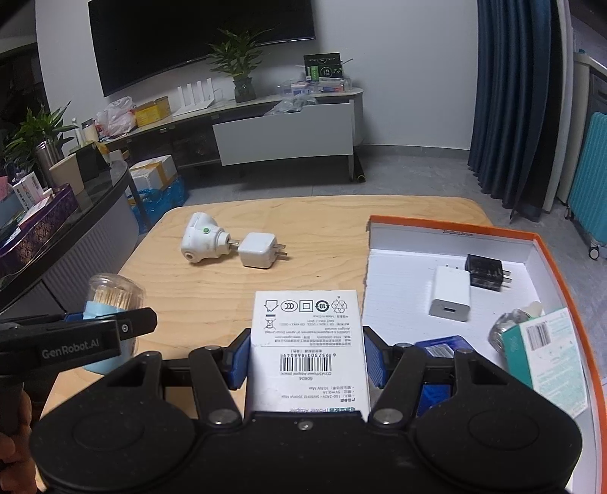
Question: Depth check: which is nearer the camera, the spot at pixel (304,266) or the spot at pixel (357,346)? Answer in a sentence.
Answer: Between the spot at pixel (304,266) and the spot at pixel (357,346), the one that comes first in depth is the spot at pixel (357,346).

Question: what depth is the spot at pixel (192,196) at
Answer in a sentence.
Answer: In this image, the depth of the spot at pixel (192,196) is roughly 1324 millimetres.

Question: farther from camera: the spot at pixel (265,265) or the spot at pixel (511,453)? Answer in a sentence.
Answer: In terms of distance to the camera, between the spot at pixel (265,265) and the spot at pixel (511,453) the larger belongs to the spot at pixel (265,265).

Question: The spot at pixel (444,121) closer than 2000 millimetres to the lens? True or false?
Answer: True

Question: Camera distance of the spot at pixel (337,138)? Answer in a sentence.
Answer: From the lens, the spot at pixel (337,138) is about 1025 millimetres away.

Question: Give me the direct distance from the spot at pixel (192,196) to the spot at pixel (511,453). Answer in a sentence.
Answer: Measured in 3D, the distance from the spot at pixel (192,196) to the spot at pixel (511,453) is 1481 millimetres.

